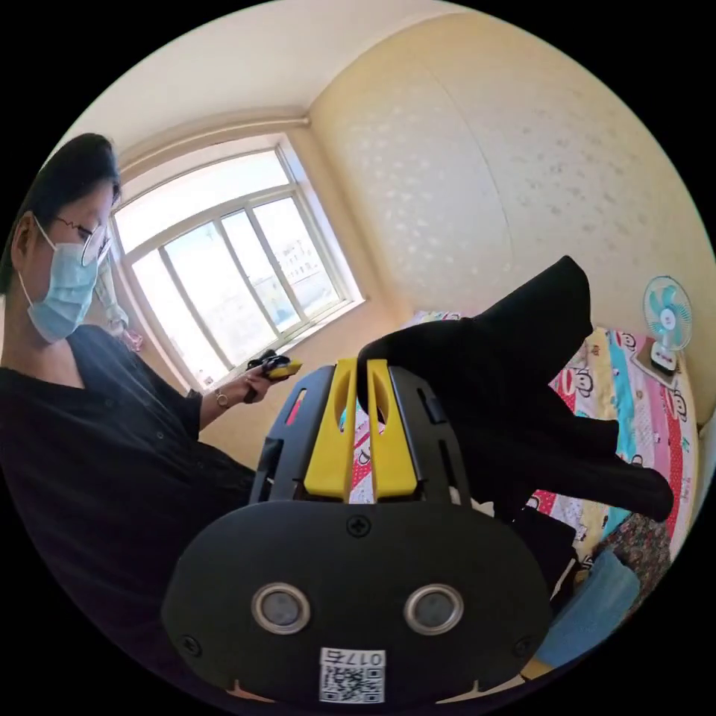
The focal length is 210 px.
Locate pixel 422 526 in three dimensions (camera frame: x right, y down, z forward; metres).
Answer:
(0.017, 0.042, 0.043)

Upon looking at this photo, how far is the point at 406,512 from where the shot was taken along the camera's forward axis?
47 mm

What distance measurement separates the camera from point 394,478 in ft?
0.20

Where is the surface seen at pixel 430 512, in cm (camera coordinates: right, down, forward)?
(2.0, 4.0, 4.6)

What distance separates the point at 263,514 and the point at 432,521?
4.6 centimetres

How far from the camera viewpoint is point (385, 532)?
0.140 feet

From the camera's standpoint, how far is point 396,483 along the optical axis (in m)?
0.06

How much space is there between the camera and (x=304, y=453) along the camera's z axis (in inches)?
2.69

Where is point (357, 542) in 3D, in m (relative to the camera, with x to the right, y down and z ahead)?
(0.001, 0.044, 0.041)

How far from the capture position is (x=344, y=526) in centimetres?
4.4

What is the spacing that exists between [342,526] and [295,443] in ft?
0.12

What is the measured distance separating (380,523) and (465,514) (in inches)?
0.95

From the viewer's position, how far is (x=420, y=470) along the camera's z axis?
6.3 cm

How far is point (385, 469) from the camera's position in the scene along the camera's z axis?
0.06m

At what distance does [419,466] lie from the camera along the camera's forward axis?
2.52 inches
